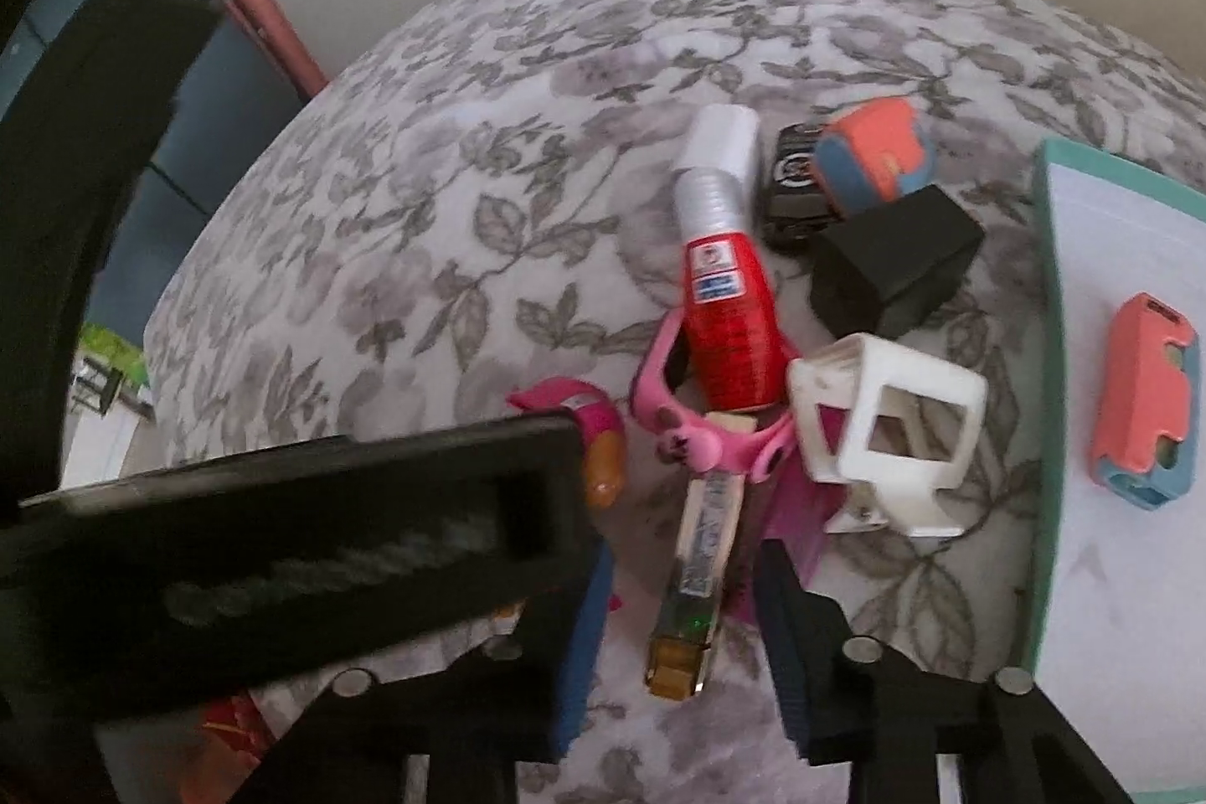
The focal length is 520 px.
### In the picture, is the thin green circuit strip further left or further right than the black block at (x=894, y=263)?
left

### Is the width of the thin green circuit strip shorter than 30 millimeters? Write 1 for yes and 0 for no.
1

### Starting from the silver cap at (x=718, y=142), which way in the image do you go to reach the thin green circuit strip: up or down?
down

### In screen terms, is the silver cap at (x=718, y=142) up or down from the black block at (x=894, y=263)?
up

### Could you work out how the coral-and-blue case at (x=873, y=158) must move to reach the silver cap at (x=718, y=142), in terms of the camera's left/right, up/down and forward/back? Roughly is fine.
left 50 millimeters, then up 11 millimeters, then forward 17 millimeters

